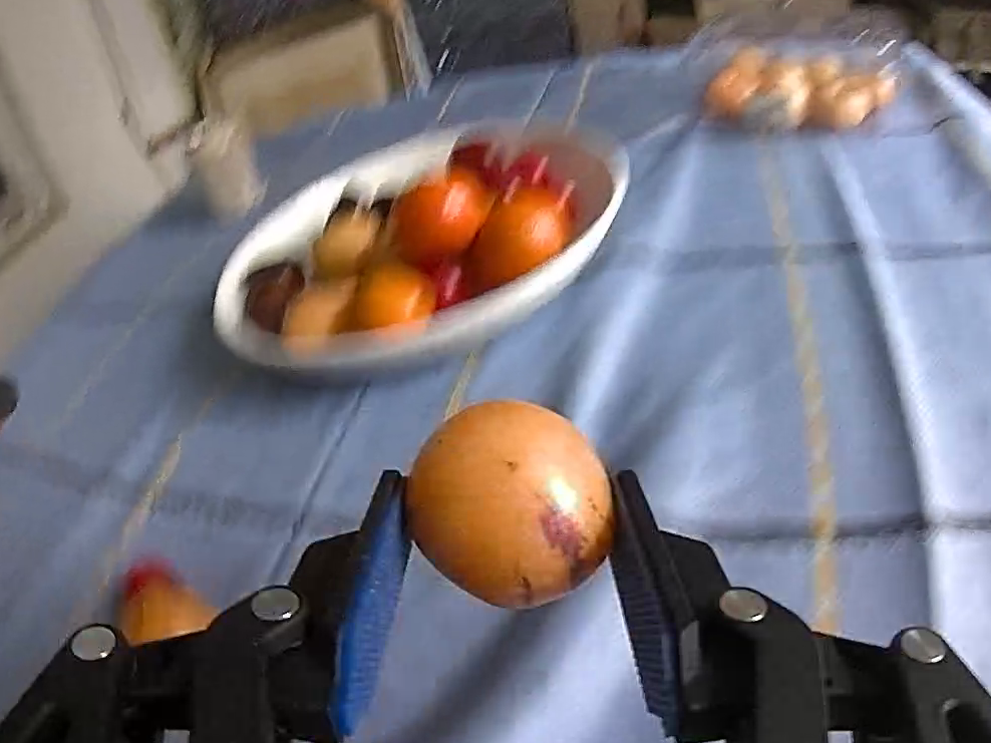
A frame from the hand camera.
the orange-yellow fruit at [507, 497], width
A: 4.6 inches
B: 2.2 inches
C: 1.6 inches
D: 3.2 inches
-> C
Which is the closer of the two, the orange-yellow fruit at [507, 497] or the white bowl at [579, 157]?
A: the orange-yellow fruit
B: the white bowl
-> A
